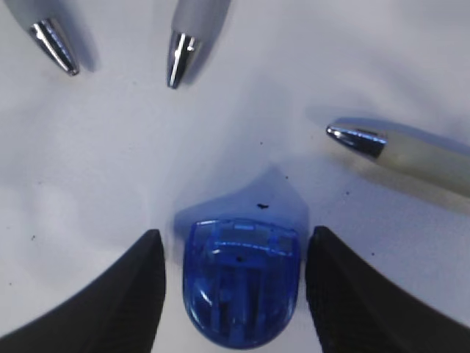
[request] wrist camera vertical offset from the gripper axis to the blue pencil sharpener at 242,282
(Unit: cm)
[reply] Offset is 0.8 centimetres down.
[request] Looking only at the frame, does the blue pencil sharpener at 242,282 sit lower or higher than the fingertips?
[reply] The blue pencil sharpener at 242,282 is lower in the frame.
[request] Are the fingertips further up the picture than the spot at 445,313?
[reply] Yes.
